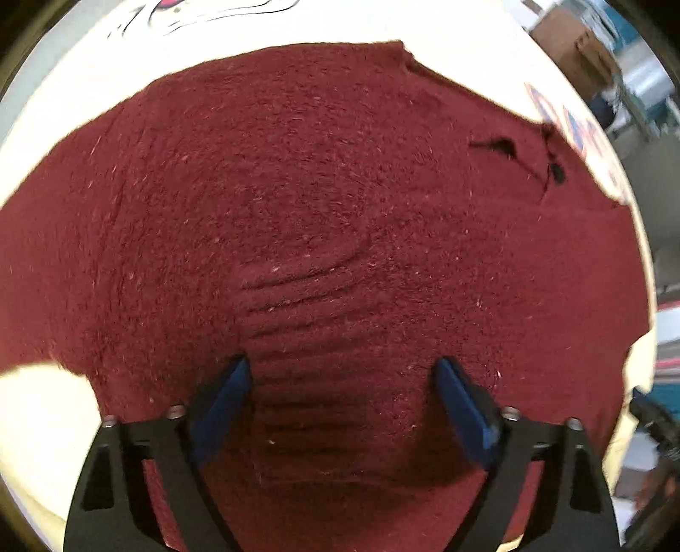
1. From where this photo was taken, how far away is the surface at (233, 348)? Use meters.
about 0.084 m
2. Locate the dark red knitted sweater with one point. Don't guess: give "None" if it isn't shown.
(297, 191)
